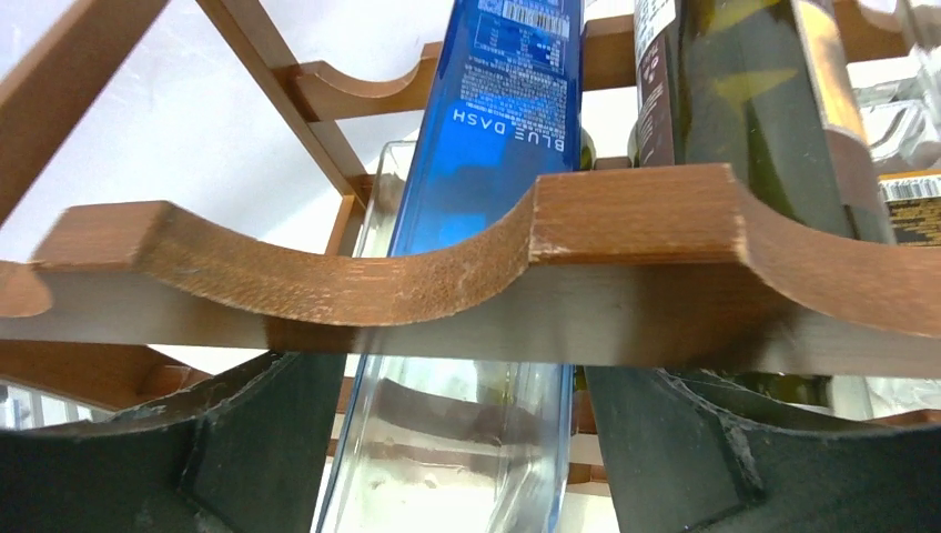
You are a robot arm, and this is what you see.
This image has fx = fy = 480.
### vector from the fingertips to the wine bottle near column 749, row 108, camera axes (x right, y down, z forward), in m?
[0.093, -0.069, 0.005]

